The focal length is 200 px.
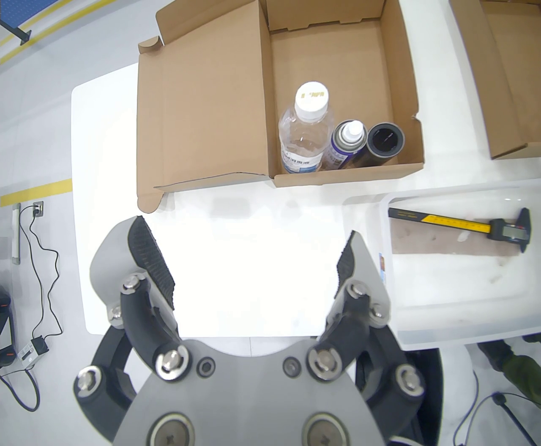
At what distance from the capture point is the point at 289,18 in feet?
1.123

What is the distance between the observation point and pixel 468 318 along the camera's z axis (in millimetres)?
307

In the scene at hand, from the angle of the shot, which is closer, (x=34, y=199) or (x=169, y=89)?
(x=169, y=89)

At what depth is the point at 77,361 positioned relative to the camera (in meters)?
1.308

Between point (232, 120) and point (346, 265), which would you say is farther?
point (232, 120)

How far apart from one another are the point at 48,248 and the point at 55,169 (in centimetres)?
59.1

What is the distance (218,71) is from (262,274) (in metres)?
0.365

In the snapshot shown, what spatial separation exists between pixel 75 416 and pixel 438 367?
90.02 inches

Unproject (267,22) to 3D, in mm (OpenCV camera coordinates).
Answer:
(21, -376, 352)

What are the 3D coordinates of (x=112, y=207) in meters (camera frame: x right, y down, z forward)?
(-0.315, -0.040, 0.433)

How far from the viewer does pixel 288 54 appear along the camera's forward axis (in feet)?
1.193

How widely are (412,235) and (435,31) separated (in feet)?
1.223

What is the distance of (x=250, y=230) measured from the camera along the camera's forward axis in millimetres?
377

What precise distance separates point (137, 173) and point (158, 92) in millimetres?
167

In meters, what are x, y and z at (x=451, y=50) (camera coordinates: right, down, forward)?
(0.347, -0.310, 0.315)

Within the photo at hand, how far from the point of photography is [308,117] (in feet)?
0.626

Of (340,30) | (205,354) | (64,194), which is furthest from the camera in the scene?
(64,194)

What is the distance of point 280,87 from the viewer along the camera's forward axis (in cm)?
36.6

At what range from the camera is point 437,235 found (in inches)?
12.49

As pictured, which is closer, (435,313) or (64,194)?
(435,313)

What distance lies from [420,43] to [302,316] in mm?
534

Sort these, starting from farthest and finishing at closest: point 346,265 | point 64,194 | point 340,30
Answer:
point 64,194, point 340,30, point 346,265

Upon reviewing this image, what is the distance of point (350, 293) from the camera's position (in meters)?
0.086
